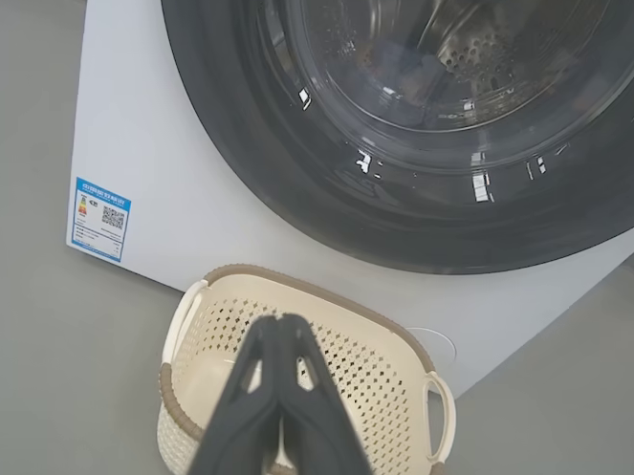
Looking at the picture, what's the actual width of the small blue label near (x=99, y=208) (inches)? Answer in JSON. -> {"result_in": 2.5}
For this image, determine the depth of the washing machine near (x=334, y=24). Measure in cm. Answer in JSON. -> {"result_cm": 37.8}
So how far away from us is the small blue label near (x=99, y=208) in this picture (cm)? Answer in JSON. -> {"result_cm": 52.7}
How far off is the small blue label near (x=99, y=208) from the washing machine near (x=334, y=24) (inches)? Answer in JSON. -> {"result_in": 12.7}
